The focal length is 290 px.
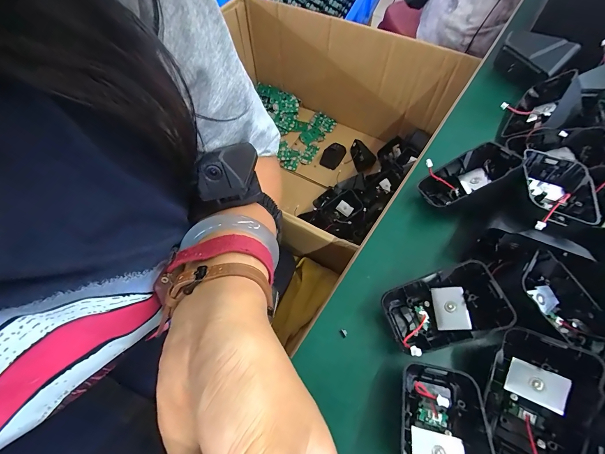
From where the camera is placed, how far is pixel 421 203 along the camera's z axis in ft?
0.830

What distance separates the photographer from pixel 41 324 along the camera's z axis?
14.9 centimetres

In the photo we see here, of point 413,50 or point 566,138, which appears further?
point 413,50

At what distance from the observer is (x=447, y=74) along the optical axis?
519 millimetres

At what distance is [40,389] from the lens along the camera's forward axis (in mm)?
162

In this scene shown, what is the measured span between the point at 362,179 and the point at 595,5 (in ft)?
1.259

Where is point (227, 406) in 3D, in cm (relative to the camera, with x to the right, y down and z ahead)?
(-2.7, 6.4, 10.4)

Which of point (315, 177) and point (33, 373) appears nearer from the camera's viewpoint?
point (33, 373)

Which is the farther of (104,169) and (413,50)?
(413,50)

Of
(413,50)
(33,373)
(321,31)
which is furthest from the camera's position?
(321,31)

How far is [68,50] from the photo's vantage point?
110 mm

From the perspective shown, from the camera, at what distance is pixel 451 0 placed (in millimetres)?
644

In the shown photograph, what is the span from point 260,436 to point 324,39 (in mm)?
680

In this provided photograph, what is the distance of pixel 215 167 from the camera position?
0.182m

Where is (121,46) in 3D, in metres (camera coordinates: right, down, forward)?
(-0.073, -0.073, 0.117)

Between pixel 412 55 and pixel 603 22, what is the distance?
27.0 cm

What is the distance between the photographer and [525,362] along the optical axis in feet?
0.561

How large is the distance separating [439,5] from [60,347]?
2.987ft

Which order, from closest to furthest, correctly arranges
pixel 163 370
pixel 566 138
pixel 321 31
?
pixel 163 370 < pixel 566 138 < pixel 321 31

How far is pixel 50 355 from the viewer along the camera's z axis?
15.8 centimetres

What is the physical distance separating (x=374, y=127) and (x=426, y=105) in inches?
5.58

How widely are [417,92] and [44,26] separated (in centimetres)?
60.5

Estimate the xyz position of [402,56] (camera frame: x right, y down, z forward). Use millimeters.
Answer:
(189, -321, 545)
